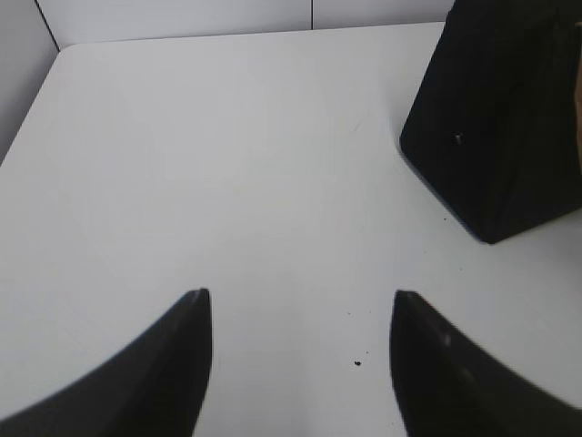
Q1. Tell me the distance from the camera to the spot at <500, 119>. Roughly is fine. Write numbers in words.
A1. Three hundred forty millimetres.

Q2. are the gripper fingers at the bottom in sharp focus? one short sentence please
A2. no, the gripper fingers look blurry.

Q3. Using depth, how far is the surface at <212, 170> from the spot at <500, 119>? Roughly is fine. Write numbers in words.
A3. Two hundred seventy-six millimetres.

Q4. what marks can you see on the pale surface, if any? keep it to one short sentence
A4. there are a few small dark specks on it.

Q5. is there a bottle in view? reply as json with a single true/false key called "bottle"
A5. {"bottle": false}

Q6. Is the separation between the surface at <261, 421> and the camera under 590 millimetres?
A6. Yes.

